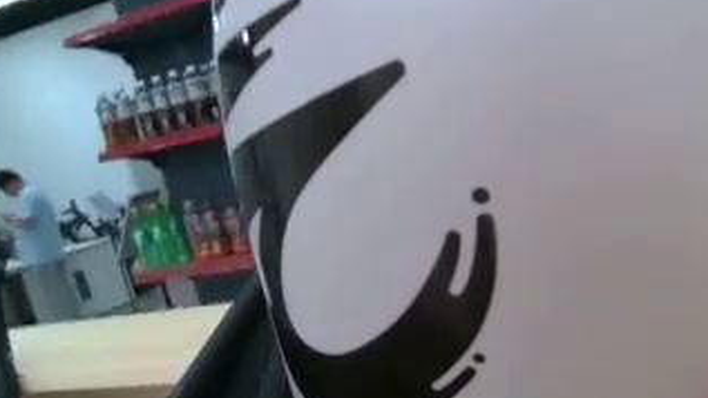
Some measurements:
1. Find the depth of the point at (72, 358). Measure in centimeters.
63.5 cm.
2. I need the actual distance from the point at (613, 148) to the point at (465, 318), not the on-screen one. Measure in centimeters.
1.9 cm.
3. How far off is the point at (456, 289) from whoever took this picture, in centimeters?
6.1 cm.
